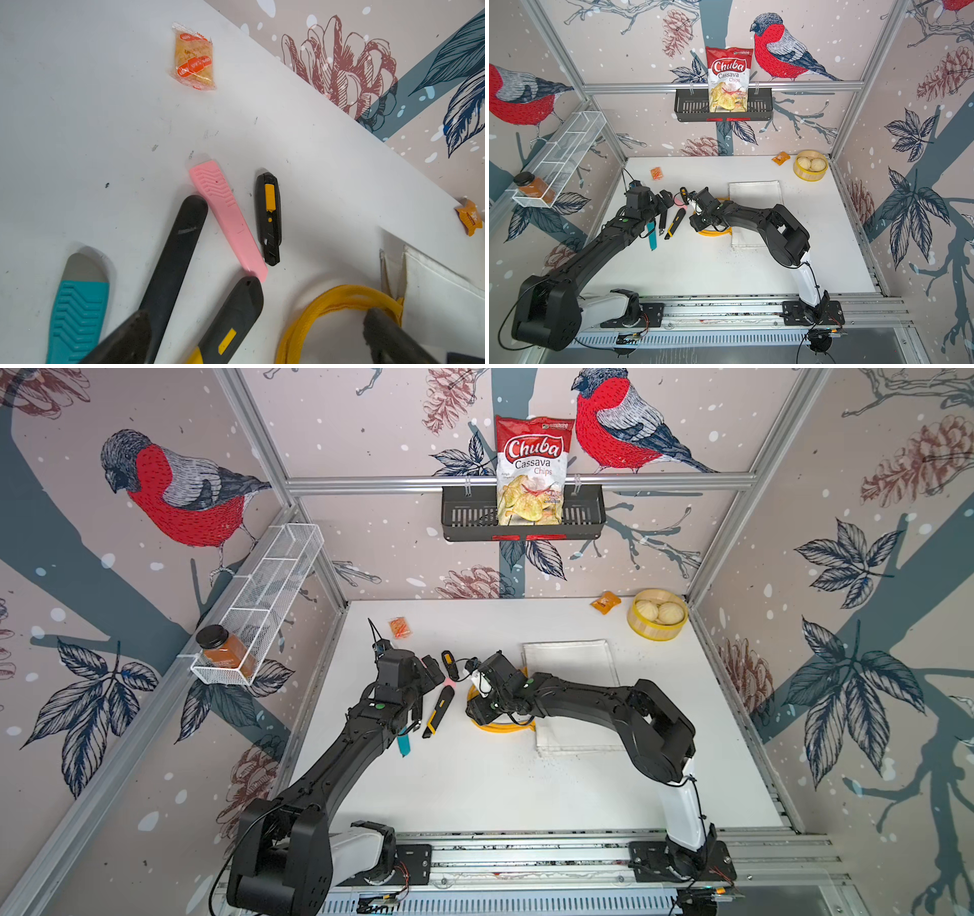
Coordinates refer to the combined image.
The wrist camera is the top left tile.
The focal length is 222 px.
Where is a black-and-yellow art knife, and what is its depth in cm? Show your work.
Pixel: (228, 328)
Endpoints: (205, 333), (235, 353)
Size in pixels = √((235 − 205)² + (353 − 333)²) = 36 px
Actual size ≈ 3.1 cm
Depth = focal length × actual size / size in pixels = 222 × 3.1 / 36 = 19.1 cm
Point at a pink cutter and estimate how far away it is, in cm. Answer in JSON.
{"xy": [228, 213], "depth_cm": 24.9}
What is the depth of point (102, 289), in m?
0.177
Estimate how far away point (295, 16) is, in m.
0.376
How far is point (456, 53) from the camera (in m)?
0.361
